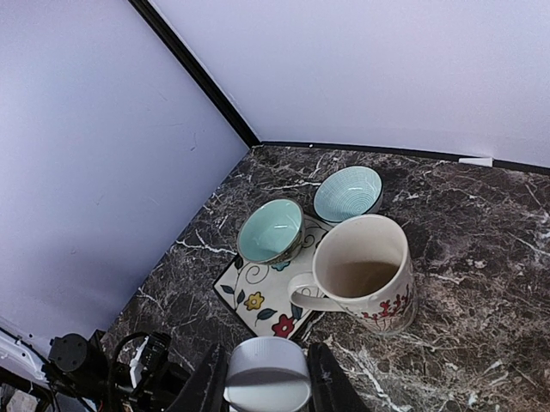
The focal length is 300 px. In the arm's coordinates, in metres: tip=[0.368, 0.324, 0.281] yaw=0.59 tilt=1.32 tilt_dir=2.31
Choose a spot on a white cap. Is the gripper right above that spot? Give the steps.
White cap: at (268, 375)
Where the gripper would land: (268, 356)
Gap right in the picture ~ 0.007 m
Gap up in the picture ~ -0.011 m
Picture right, in the arm's axes = (cos(yaw), sin(yaw)) = (cos(0.59), sin(0.59)) = (0.831, 0.556)
Picture up, in the arm's axes = (-sin(yaw), cos(yaw)) = (-0.556, 0.831)
Move = gap right * picture right + gap up * picture up = 0.007 * (0.831, 0.556) + (-0.011) * (-0.556, 0.831) = (0.012, -0.005) m
New position = tip + move = (0.368, 0.324) + (0.012, -0.005) = (0.380, 0.319) m
Distance to move = sqrt(0.012**2 + (-0.005)**2) = 0.013 m
Lined up (within 0.02 m)? 0.013 < 0.02, so yes
